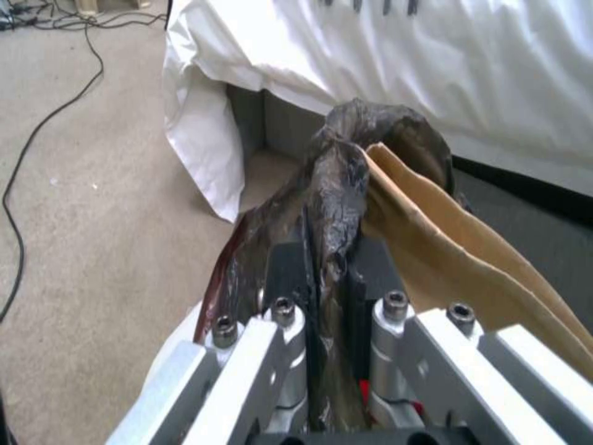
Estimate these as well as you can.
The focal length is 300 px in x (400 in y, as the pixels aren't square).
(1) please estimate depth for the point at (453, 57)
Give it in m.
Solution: 0.50 m or so.
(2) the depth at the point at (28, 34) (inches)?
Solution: 56 in, roughly.
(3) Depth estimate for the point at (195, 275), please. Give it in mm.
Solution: The depth is 715 mm.
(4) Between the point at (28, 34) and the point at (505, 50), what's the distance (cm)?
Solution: They're about 192 cm apart.
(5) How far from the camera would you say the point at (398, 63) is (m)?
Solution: That's 0.54 m.
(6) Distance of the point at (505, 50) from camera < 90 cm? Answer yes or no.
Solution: Yes
